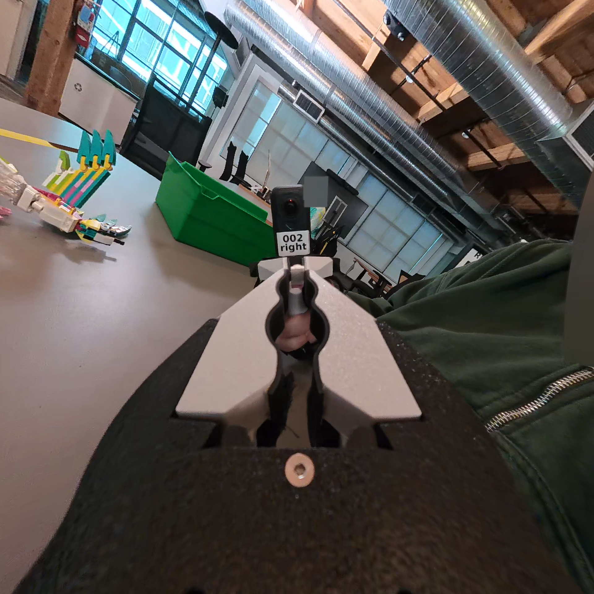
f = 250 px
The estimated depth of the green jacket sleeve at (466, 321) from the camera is 25.9cm.
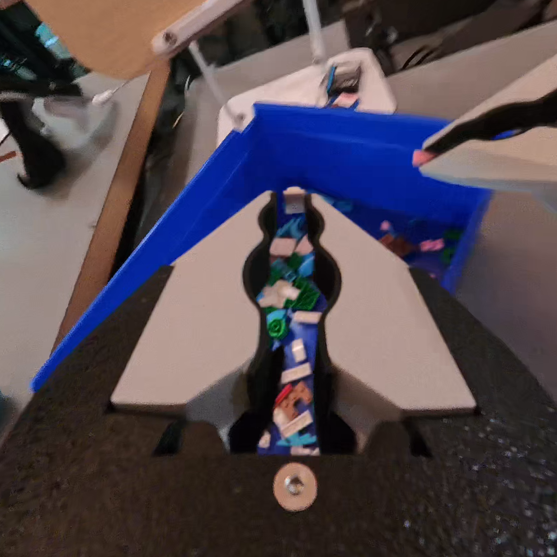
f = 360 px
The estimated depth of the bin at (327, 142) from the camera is 30.0cm.
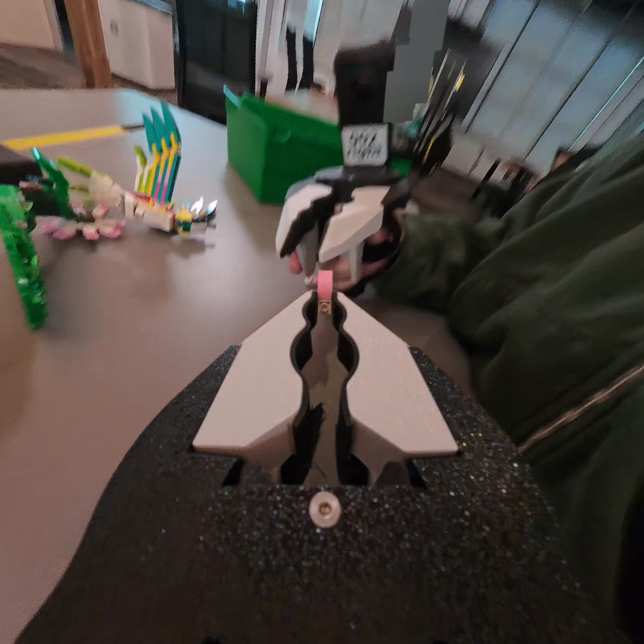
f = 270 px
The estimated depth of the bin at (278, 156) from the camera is 38.0cm.
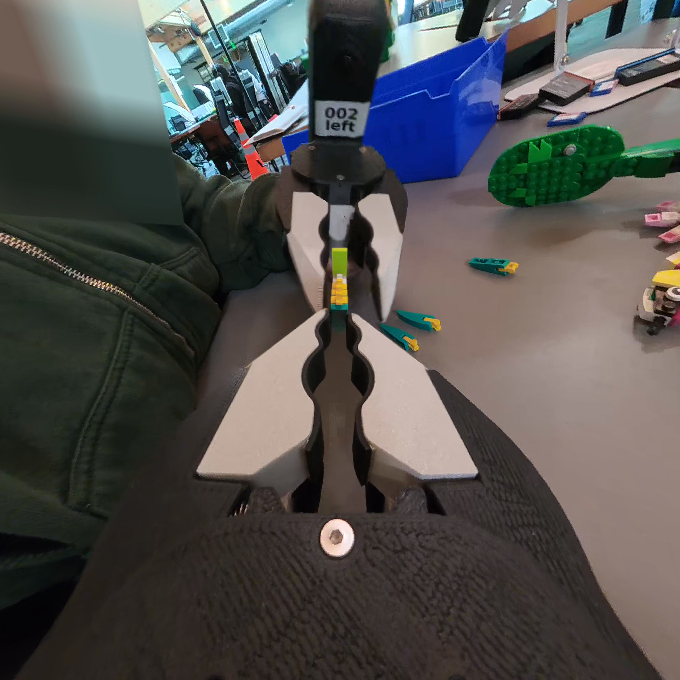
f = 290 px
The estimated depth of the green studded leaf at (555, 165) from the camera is 24.0cm.
